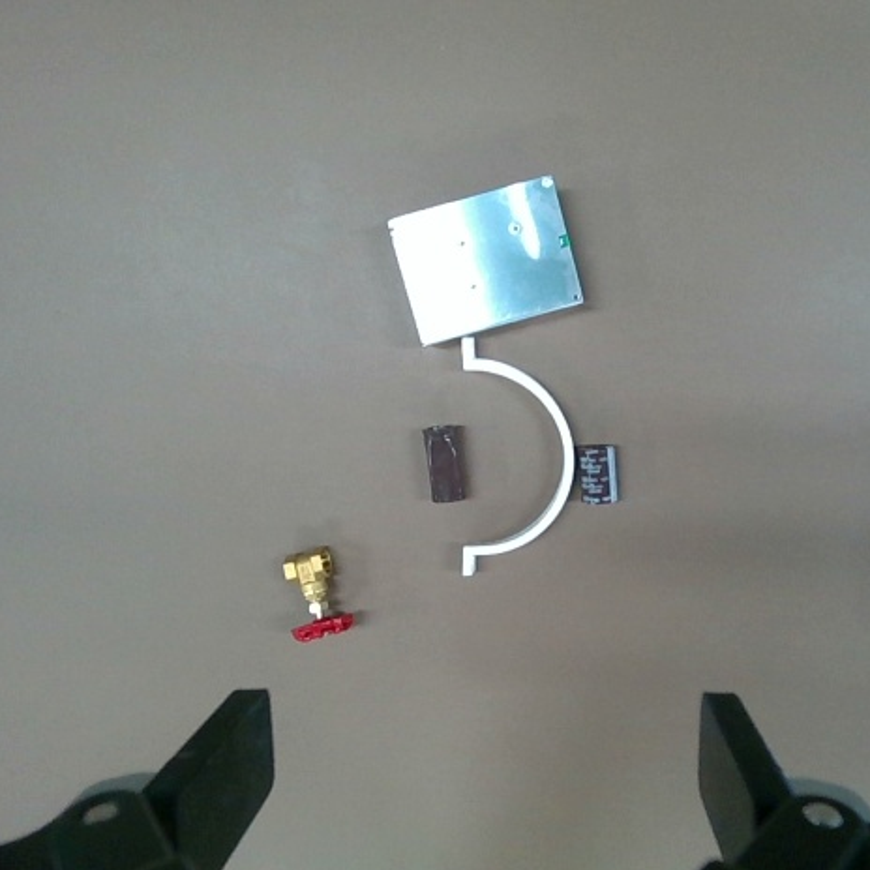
Give the pixel coordinates of a capacitor. Return JSON.
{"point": [599, 475]}

Find the white arc bracket and give the pixel. Return JSON.
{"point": [567, 458]}

